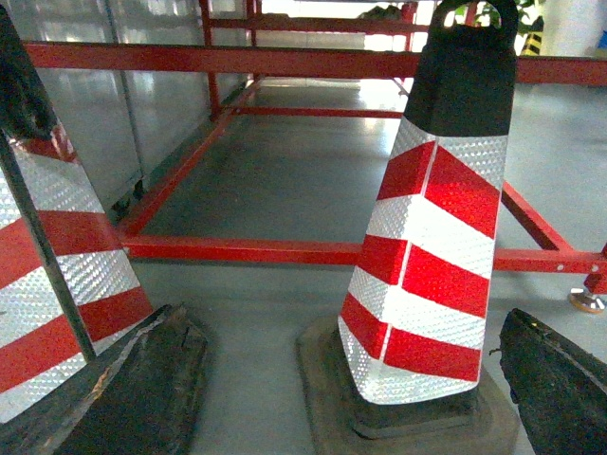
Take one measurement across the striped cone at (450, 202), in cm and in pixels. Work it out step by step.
True size ≈ 15.9 cm
Edge pixels: (378, 194), (497, 208)
Size in the image = √((497 - 378)² + (208 - 194)²) = 120 px
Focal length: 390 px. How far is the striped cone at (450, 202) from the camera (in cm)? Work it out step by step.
Depth = focal length · true size / size in the image = 390 · 15.9 / 120 = 51.7 cm
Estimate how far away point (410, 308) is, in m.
0.531
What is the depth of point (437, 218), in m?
0.478
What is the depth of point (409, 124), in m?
0.486
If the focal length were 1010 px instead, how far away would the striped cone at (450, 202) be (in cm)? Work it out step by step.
Depth = focal length · true size / size in the image = 1010 · 15.9 / 120 = 133.8 cm
